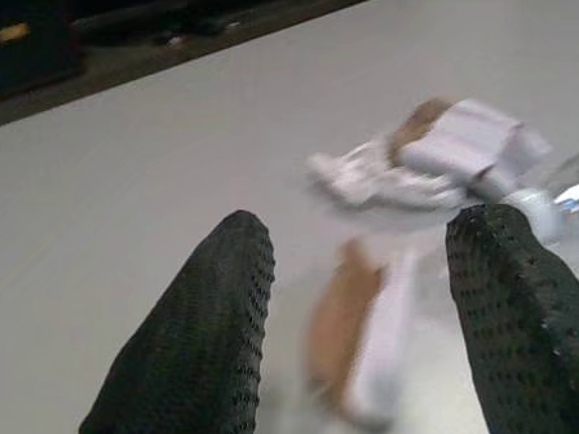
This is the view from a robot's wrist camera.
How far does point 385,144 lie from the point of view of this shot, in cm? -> 36.4 cm
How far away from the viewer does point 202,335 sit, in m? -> 0.068 m
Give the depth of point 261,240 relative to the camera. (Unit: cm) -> 9.4 cm
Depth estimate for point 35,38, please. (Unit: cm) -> 95.2 cm
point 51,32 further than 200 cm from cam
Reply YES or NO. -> NO
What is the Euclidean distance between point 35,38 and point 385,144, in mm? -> 829 mm
